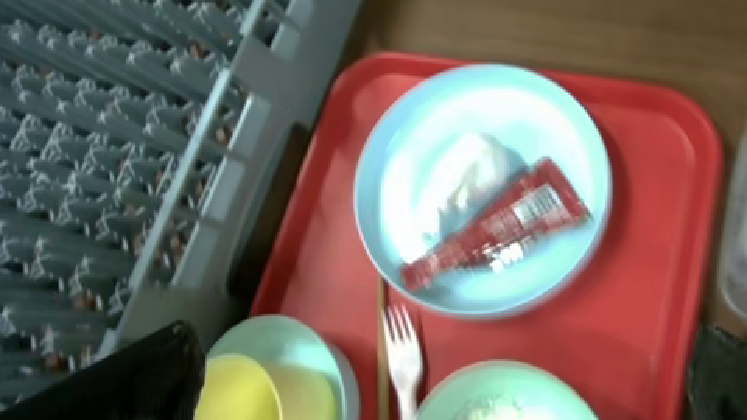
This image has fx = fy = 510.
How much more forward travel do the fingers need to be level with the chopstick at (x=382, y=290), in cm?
22.6

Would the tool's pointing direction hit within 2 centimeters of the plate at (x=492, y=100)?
No.

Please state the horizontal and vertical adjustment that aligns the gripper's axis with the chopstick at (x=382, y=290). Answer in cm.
left: 4.8 / down: 16.8

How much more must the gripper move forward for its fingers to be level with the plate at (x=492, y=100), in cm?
29.5

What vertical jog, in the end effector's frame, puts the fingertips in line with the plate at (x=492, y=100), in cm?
down: 4.5

